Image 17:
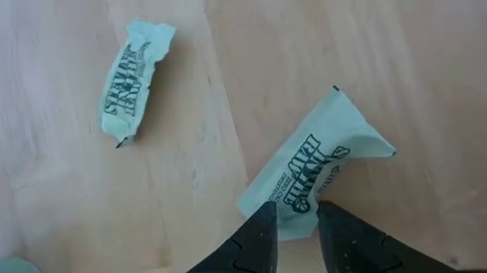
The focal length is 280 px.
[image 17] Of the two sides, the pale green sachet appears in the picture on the left.
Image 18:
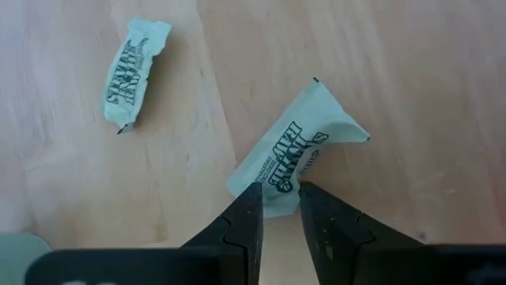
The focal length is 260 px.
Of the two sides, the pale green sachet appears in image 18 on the left.
